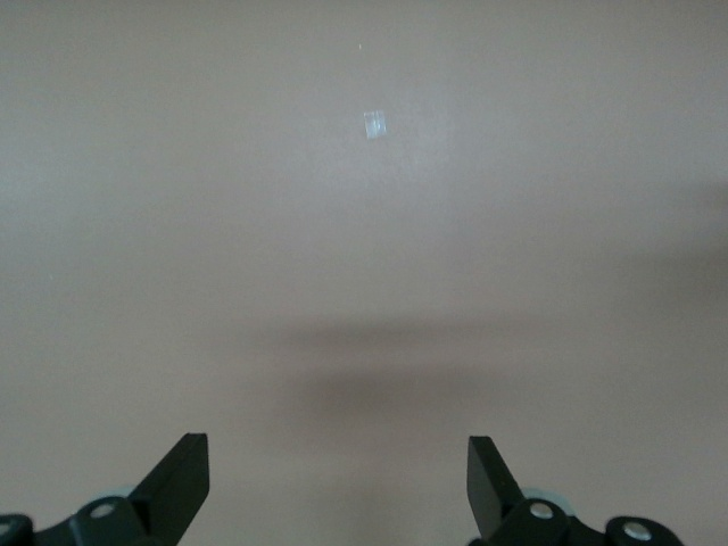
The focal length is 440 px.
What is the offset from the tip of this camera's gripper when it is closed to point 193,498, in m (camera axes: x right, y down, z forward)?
(-0.044, 0.007, -0.026)

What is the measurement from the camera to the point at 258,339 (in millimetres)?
579

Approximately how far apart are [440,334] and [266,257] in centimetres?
24.3

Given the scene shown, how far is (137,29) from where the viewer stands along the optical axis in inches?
20.97

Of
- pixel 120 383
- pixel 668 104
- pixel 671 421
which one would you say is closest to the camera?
pixel 668 104

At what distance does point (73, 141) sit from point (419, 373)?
1.752 ft

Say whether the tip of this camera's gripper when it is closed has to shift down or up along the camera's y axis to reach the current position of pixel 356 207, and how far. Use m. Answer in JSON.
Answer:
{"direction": "up", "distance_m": 0.149}

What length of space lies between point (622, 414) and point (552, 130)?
0.37 m

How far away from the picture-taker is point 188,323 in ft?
1.91

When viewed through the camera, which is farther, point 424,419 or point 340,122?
point 424,419

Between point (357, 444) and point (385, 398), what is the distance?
0.07m

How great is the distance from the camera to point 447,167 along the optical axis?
534 mm

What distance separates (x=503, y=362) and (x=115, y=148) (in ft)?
1.85

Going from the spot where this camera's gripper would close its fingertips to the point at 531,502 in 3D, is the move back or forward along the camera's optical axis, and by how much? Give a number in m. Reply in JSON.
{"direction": "back", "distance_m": 0.055}

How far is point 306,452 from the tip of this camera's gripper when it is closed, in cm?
47.2

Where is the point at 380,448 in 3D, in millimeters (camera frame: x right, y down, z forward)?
(17, 229, 589)

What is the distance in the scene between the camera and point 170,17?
52.8cm

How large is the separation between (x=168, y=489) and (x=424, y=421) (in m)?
0.49

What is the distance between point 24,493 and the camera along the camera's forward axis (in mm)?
635

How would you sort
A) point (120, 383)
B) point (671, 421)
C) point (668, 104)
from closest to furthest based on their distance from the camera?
point (668, 104), point (671, 421), point (120, 383)

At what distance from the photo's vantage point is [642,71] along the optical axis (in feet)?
1.65

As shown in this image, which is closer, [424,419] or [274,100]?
[274,100]

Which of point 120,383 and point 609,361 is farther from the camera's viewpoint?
point 120,383

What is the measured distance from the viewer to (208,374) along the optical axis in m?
0.59

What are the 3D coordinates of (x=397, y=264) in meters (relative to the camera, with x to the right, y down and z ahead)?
(0.038, -0.017, 0.554)

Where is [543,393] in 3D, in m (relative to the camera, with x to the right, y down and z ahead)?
(0.226, 0.148, 0.564)

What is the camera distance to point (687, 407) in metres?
0.56
